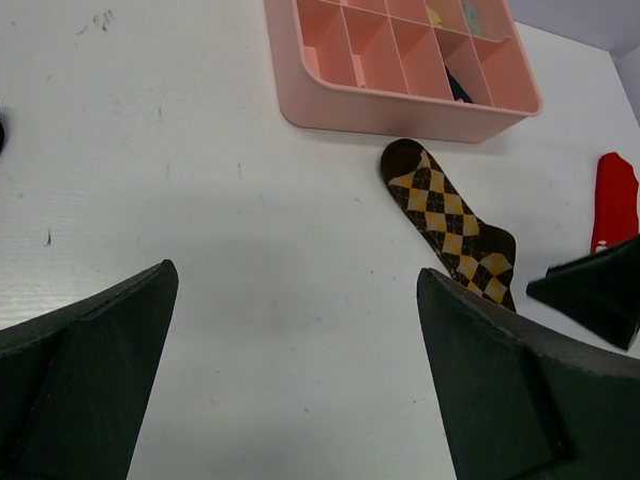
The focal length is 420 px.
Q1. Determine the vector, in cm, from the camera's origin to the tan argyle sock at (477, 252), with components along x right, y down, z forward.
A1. (18.1, 2.9, 45.9)

